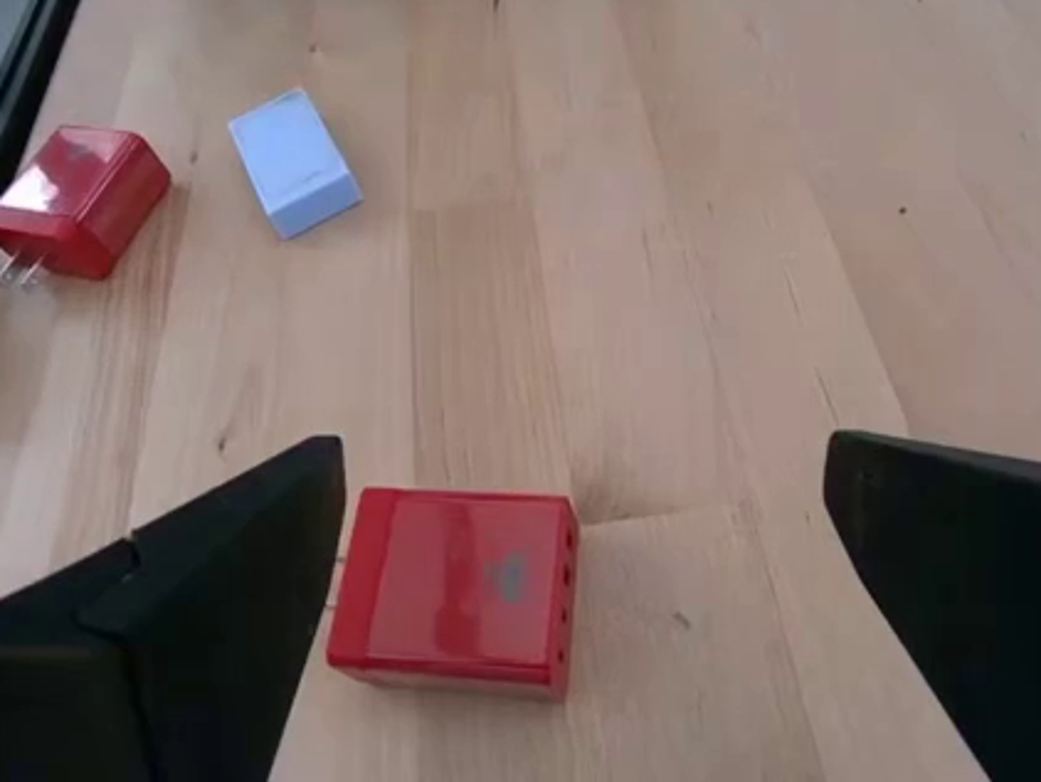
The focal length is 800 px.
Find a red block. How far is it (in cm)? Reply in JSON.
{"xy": [450, 590], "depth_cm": 19.2}
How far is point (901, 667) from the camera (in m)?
0.19
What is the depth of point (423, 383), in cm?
25.8
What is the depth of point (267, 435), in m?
0.26
